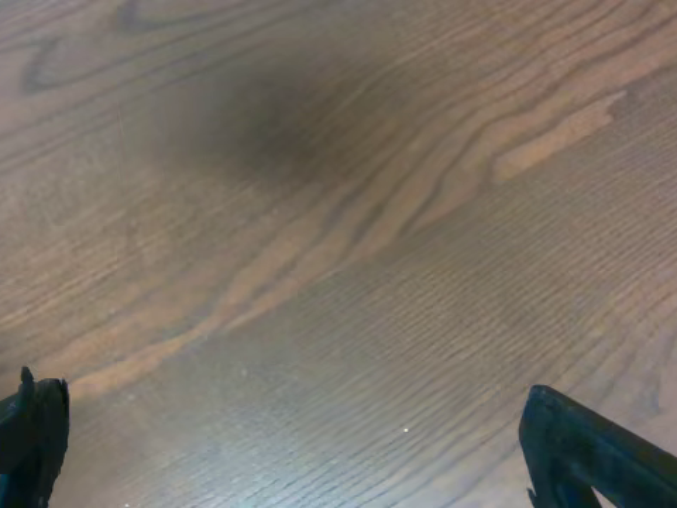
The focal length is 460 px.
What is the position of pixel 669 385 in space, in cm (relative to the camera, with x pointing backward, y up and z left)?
(-31.8, -8.6, -21.4)

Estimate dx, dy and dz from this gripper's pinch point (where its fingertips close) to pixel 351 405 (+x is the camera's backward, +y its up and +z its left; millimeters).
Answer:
(-214, -67, -18)

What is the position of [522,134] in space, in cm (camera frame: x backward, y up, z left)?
(-35.1, 8.8, -13.5)

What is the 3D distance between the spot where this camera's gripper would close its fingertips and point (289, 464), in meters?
0.231

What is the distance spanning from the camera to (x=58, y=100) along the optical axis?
0.347 m

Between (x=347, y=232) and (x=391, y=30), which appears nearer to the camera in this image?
(x=347, y=232)

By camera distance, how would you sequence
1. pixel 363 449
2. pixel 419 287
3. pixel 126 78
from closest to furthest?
pixel 363 449 < pixel 419 287 < pixel 126 78

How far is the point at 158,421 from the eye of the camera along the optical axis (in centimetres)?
30.1

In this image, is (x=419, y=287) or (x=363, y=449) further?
(x=419, y=287)

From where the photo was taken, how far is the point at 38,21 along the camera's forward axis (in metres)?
0.361

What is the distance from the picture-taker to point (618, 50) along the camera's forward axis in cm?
36.7

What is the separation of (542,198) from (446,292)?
0.323 ft

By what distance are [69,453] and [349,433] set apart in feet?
0.627

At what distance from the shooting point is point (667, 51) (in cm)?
36.7

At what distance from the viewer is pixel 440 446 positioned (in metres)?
0.305

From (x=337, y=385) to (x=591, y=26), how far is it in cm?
33.5

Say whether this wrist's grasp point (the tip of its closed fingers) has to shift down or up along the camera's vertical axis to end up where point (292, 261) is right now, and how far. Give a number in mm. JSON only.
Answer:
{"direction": "up", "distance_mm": 29}

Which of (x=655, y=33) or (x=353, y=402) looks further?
(x=655, y=33)

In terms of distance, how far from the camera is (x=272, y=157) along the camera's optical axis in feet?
1.122

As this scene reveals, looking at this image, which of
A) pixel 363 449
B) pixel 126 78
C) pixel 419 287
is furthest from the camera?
pixel 126 78

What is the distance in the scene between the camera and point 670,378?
0.319 meters

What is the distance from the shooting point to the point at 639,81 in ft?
1.187

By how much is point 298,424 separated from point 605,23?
0.379 m

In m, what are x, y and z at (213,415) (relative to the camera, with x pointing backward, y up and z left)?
(-0.303, -0.110, 0.085)

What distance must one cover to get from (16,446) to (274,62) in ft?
1.112

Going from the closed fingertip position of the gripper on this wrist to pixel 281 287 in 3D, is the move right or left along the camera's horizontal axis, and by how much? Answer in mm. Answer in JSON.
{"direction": "left", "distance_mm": 31}

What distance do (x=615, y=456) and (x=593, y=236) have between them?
0.988 ft
